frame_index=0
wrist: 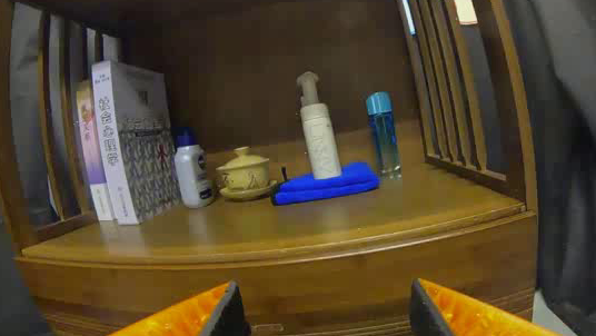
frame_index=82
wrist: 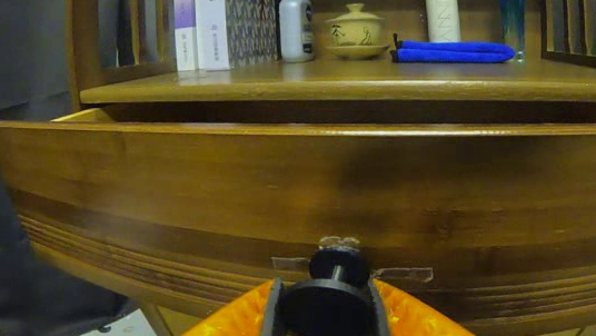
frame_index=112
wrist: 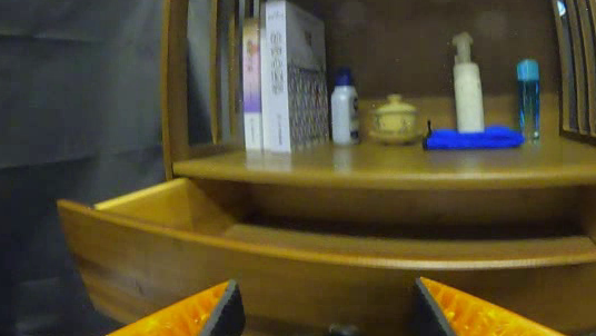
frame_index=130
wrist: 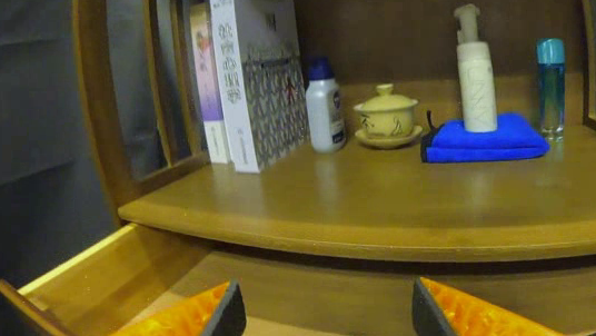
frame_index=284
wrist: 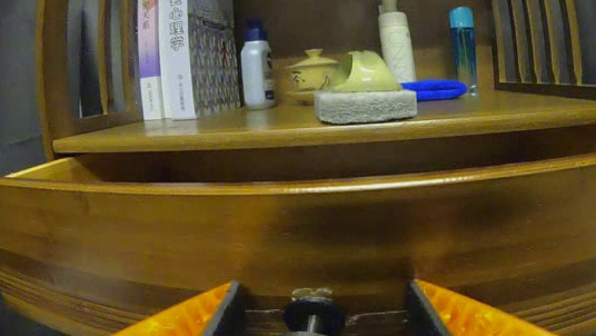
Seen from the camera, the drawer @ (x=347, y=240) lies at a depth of 14.6cm.
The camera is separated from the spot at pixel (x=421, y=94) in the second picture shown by 22.4cm.
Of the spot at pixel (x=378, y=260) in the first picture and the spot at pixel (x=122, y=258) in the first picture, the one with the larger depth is the spot at pixel (x=122, y=258) in the first picture.
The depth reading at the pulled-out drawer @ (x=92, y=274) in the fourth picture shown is 29.5cm.
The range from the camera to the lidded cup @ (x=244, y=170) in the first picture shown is 52.1cm.
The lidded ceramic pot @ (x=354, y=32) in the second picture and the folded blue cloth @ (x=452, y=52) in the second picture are 12.9cm apart.
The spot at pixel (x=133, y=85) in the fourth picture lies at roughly 91.9cm from the camera.
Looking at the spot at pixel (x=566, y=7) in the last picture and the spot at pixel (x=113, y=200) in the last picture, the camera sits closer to the spot at pixel (x=113, y=200) in the last picture.
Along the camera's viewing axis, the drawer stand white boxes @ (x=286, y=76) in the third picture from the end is 50.1cm out.
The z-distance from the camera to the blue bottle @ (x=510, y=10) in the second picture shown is 37.9cm.
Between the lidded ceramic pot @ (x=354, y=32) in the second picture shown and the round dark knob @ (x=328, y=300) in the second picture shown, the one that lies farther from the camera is the lidded ceramic pot.
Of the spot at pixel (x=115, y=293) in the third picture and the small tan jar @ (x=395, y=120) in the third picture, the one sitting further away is the small tan jar @ (x=395, y=120) in the third picture.
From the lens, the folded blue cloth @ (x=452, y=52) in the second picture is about 36.2cm away.
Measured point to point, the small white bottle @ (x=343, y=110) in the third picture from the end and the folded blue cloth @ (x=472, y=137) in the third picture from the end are 20.4cm apart.
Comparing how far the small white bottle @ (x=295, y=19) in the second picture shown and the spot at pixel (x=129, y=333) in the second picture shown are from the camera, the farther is the spot at pixel (x=129, y=333) in the second picture shown.
